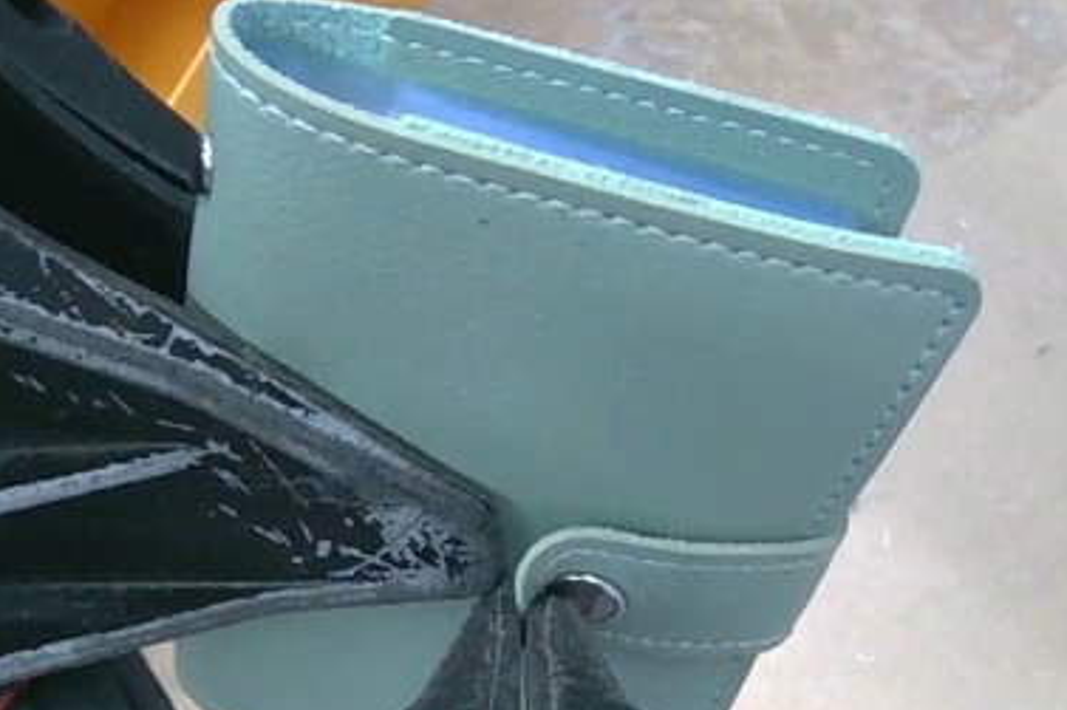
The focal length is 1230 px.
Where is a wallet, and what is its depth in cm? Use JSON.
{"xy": [567, 253], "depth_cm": 11.5}
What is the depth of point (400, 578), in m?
0.14
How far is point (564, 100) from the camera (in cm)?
12.1
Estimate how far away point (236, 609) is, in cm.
14.6
